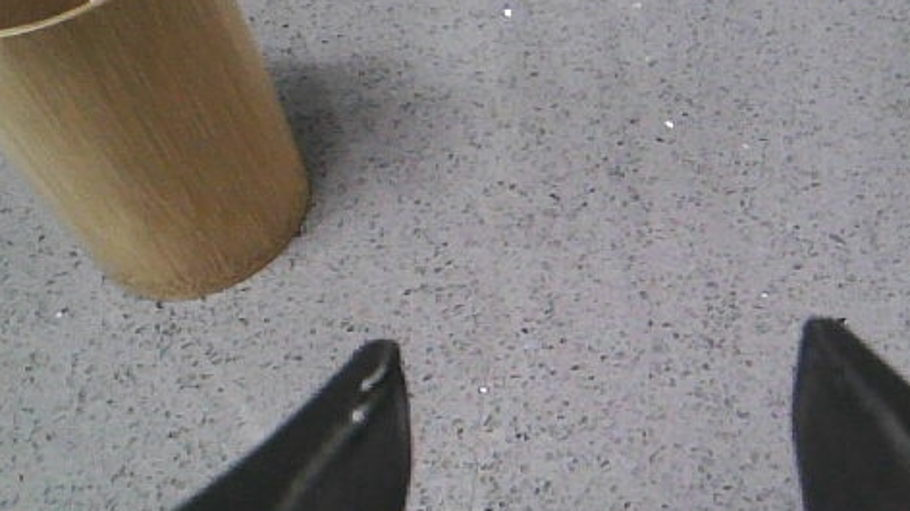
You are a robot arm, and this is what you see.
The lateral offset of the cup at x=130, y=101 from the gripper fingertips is 13.1 centimetres to the left.
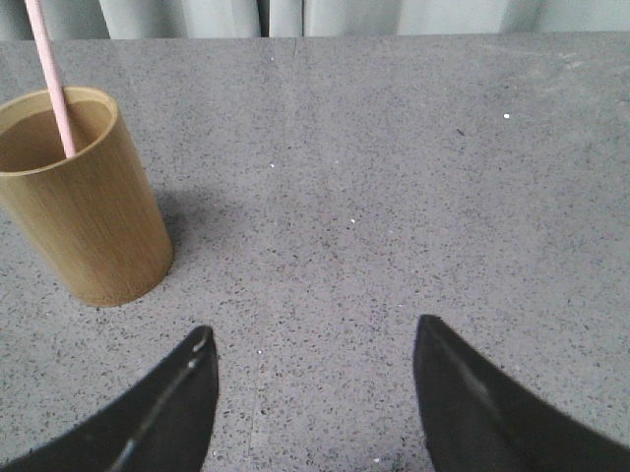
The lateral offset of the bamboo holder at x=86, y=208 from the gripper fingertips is 13.0 centimetres to the left.
